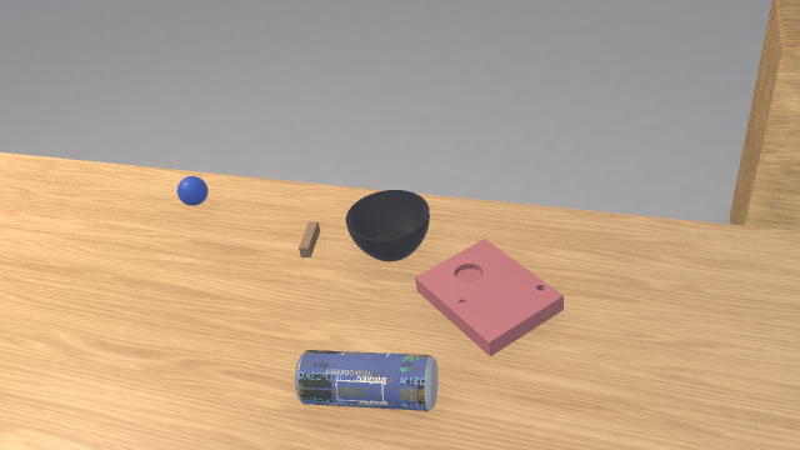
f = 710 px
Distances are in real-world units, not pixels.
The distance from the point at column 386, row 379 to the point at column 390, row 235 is 11.0 in.
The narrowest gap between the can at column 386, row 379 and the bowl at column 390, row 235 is 6.3 in.
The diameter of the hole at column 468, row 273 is 1.3 in.
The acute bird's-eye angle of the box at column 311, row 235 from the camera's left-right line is 82°.
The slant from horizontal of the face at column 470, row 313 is 0°.
